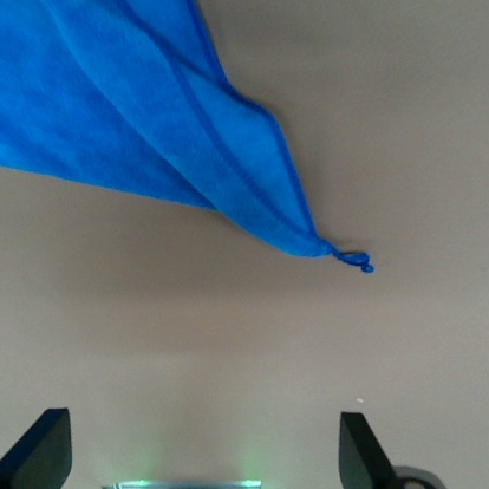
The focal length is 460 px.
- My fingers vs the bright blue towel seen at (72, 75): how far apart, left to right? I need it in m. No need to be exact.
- 0.09 m to the left, more or less.
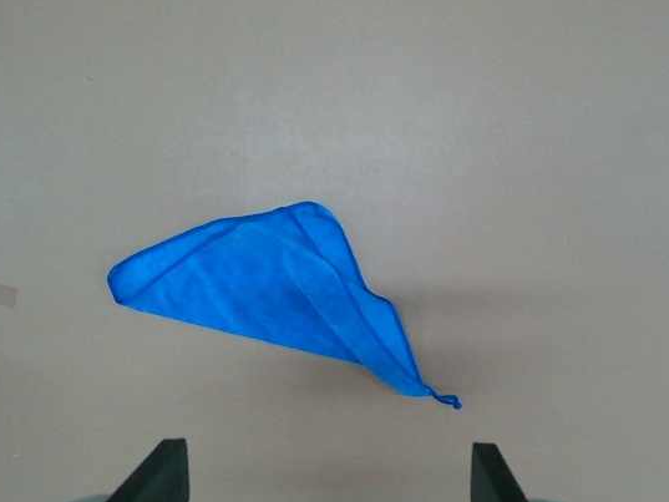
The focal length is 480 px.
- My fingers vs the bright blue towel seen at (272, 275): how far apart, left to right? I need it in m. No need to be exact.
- 0.09 m to the left, more or less.
